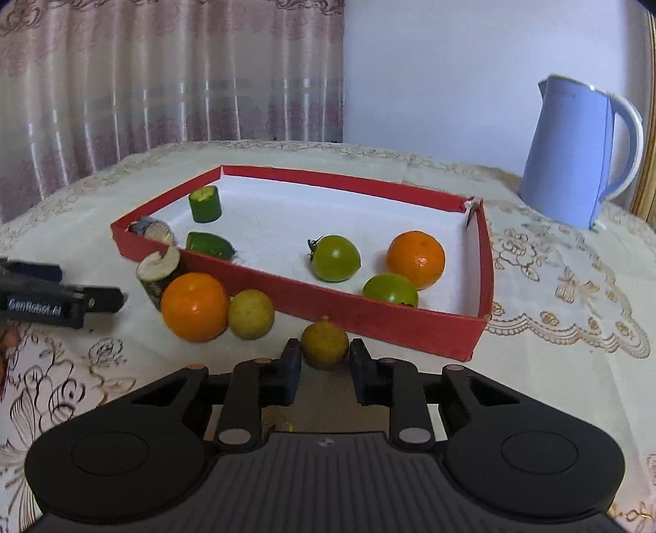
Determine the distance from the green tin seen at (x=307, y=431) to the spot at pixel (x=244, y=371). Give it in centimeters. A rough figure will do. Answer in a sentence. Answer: This image doesn't seem to have a green tin in it.
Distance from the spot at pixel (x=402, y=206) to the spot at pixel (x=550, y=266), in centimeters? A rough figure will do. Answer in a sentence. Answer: The direct distance between the spot at pixel (x=550, y=266) and the spot at pixel (x=402, y=206) works out to 17 centimetres.
